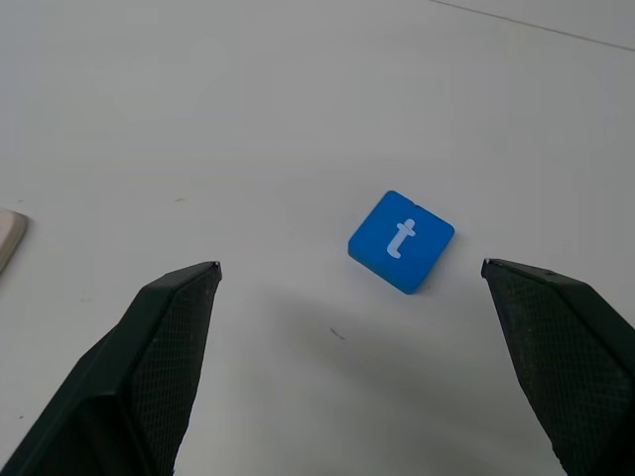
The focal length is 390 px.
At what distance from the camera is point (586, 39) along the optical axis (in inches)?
8.11

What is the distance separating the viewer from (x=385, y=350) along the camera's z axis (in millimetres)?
137

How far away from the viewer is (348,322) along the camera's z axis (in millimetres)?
143

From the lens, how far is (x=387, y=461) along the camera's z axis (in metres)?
0.115

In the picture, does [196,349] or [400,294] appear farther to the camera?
[400,294]

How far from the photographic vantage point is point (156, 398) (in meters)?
0.064

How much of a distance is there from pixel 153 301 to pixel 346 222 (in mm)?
100

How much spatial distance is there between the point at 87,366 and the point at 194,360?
0.079 ft

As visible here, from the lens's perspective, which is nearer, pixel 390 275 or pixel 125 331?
pixel 125 331

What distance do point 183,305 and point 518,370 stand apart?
74 millimetres

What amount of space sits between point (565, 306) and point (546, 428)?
0.081ft

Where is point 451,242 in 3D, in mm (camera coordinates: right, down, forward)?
(55, 2, 155)

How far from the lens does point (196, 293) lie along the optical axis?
0.276ft

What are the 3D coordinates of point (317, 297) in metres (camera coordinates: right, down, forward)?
(0.002, 0.023, 0.147)

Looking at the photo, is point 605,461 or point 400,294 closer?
point 605,461

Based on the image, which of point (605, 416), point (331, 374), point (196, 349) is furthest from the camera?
point (331, 374)

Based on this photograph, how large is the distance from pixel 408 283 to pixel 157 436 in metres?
0.098

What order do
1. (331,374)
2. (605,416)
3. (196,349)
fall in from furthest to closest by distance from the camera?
(331,374) > (196,349) > (605,416)

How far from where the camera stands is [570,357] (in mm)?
69

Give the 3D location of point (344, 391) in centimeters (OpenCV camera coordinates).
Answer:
(1.0, 5.1, 12.9)

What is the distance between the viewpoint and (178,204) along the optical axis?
166mm

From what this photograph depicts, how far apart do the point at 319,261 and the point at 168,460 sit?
9.5cm

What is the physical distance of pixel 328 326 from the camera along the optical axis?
142 mm
